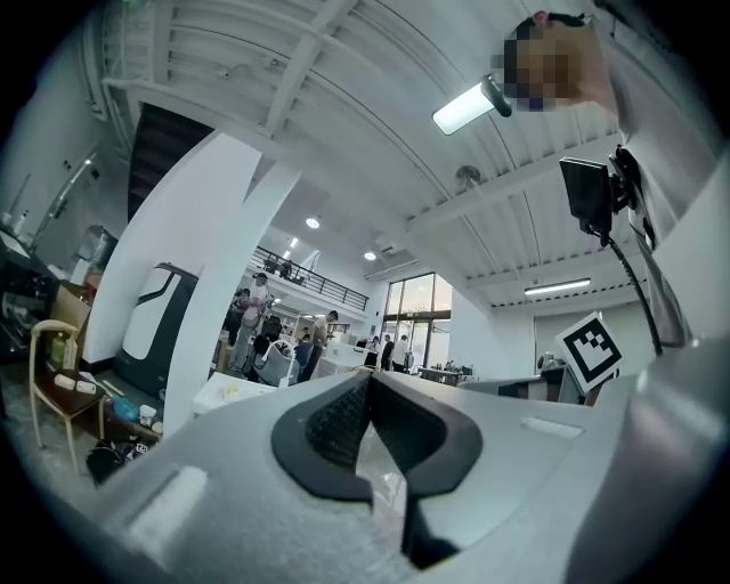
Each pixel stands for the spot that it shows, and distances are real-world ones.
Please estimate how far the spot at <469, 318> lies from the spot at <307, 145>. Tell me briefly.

18.0 feet or so.

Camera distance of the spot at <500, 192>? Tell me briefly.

The camera is 4.1 feet from the spot at <500, 192>.

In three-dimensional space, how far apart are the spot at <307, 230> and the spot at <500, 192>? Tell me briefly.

Straight line: 23.1 feet.

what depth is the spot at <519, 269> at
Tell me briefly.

Roughly 8.0 feet from the viewpoint.

